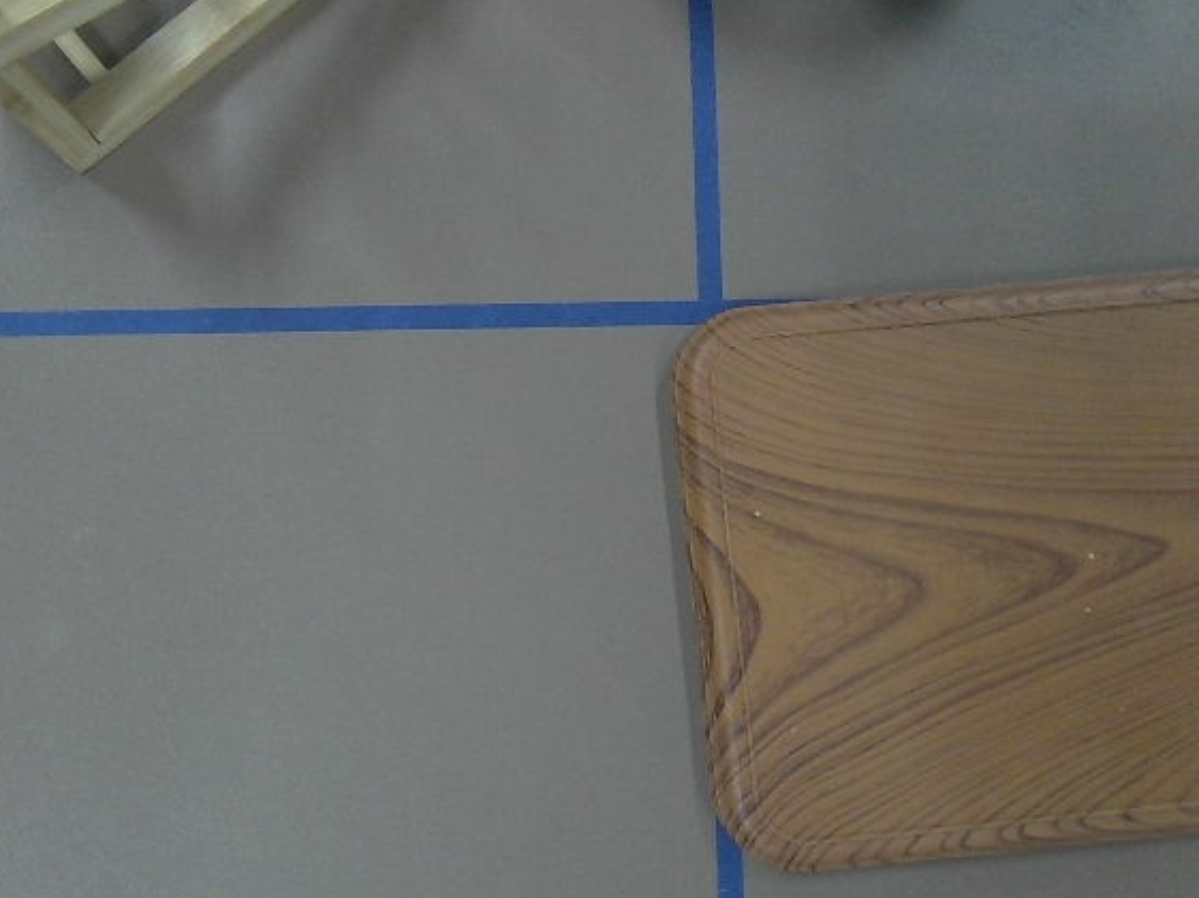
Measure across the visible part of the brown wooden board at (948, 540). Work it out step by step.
True span ≈ 21.5 cm
Edges: (929, 295), (974, 855)
Span in the image = √((974 − 929)² + (855 − 295)²) = 562 px
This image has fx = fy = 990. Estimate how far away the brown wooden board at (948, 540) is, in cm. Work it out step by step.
Distance from the camera = focal length × true span / span in the image = 990 × 21.5 / 562 = 37.9 cm
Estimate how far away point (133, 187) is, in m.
0.408
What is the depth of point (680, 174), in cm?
40.8
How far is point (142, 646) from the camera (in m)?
0.392
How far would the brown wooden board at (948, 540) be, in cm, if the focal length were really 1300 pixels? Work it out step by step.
Distance from the camera = focal length × true span / span in the image = 1300 × 21.5 / 562 = 49.7 cm
